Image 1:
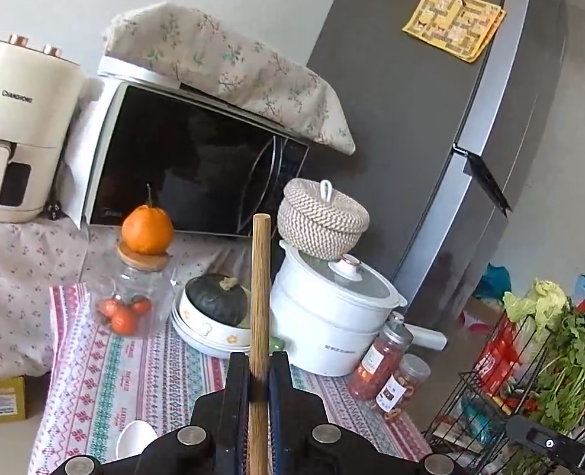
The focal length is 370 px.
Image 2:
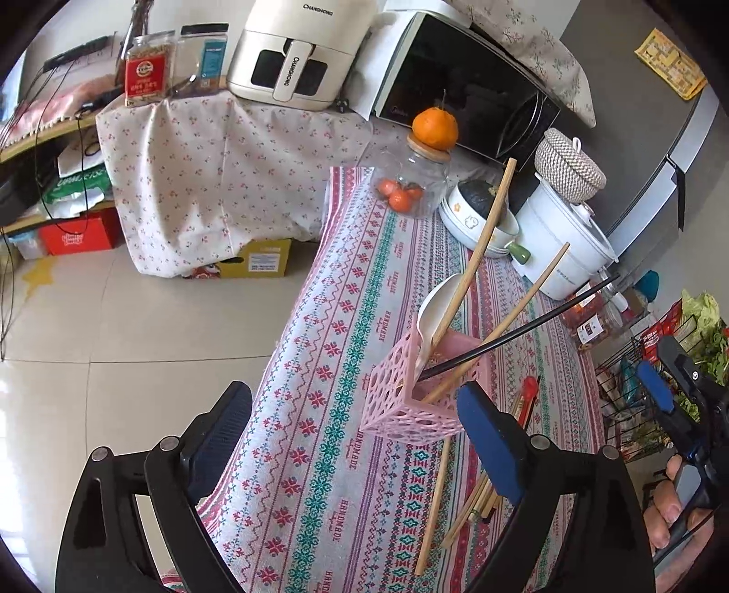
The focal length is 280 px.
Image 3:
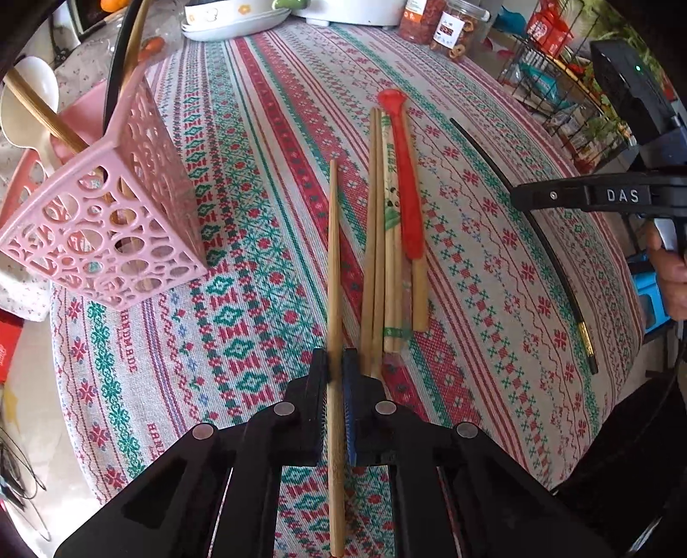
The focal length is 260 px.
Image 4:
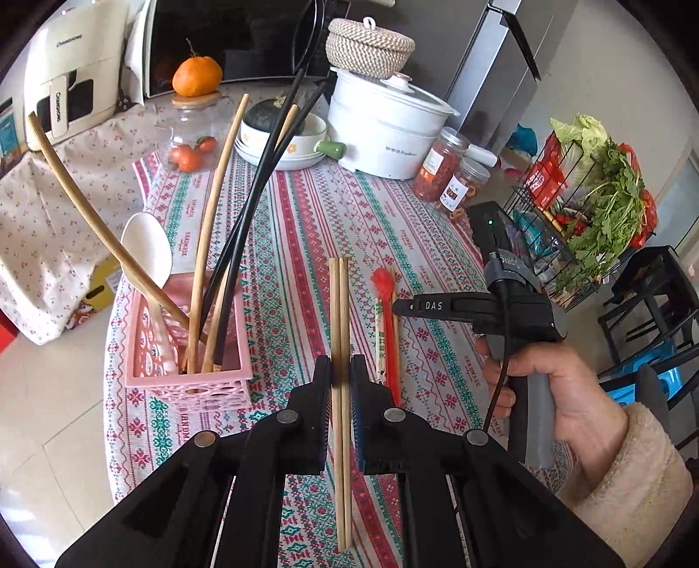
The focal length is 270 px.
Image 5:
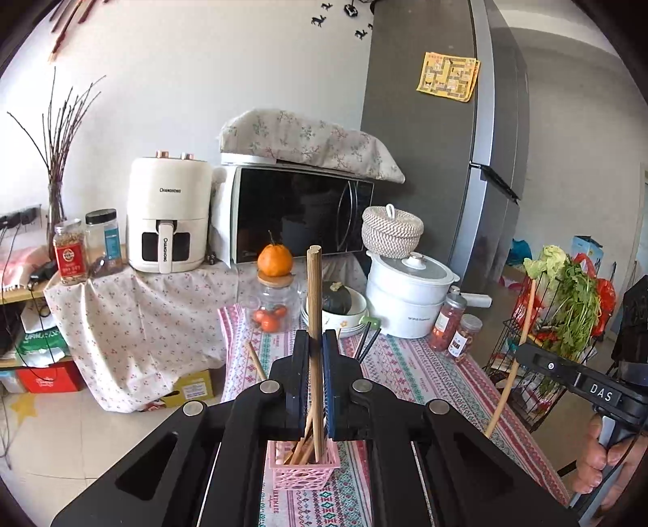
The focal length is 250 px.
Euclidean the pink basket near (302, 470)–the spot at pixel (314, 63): 125.1 cm.
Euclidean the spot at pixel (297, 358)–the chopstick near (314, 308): 2.9 cm.
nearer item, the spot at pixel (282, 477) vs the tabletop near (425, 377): The spot at pixel (282, 477).
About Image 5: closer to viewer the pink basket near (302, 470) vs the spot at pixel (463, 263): The pink basket near (302, 470).
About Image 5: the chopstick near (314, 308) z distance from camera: 11.8 cm.
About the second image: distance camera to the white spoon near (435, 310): 19.8 cm.
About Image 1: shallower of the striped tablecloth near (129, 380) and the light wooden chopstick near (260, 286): The light wooden chopstick.
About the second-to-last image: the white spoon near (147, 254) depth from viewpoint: 13.5 cm.
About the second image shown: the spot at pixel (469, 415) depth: 9.6 cm.
